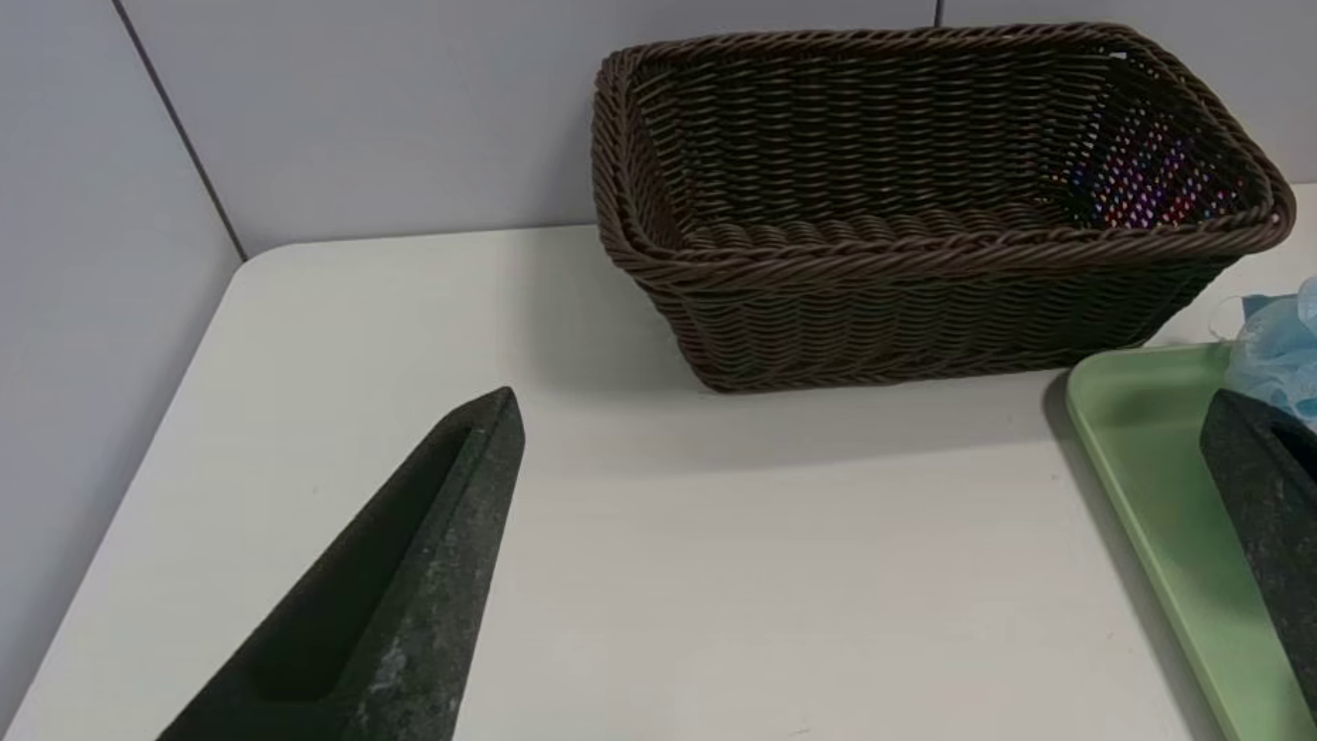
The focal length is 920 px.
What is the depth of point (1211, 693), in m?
0.320
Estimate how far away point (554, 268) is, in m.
0.519
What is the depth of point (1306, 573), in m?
0.096
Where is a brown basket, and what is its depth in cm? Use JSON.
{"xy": [918, 203], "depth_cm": 54.3}
